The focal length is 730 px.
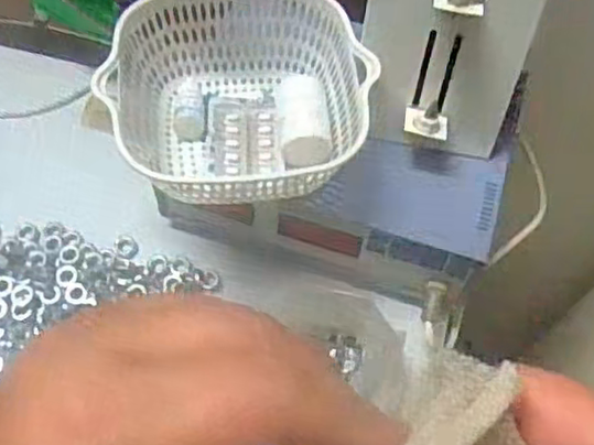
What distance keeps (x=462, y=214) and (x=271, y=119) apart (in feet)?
0.518

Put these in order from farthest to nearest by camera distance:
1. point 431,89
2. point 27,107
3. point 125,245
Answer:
point 27,107 > point 125,245 > point 431,89

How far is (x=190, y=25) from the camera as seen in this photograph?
54.6cm

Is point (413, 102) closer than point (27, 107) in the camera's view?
Yes

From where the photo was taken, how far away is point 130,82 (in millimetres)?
532

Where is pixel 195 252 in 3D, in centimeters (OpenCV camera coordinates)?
(-8.6, 2.6, 61.0)

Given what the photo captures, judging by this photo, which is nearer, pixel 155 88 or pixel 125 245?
pixel 155 88

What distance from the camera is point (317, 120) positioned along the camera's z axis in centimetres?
52.6

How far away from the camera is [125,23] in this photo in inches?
20.09

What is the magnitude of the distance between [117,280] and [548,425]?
445 millimetres

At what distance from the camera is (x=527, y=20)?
487 millimetres

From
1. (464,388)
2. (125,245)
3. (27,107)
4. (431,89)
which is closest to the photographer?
(464,388)

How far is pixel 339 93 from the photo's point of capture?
1.736ft

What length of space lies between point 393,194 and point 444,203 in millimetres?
38

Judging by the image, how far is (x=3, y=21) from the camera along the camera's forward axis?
2.445 feet

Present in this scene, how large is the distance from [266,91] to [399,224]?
5.91 inches

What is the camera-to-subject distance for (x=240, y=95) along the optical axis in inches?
22.52

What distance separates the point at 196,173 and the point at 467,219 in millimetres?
201

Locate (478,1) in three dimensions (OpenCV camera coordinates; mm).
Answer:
(112, -136, 451)

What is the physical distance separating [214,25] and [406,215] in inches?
8.02

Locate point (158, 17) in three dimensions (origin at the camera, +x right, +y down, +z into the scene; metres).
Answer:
(-0.102, -0.150, 0.532)

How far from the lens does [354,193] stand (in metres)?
0.537
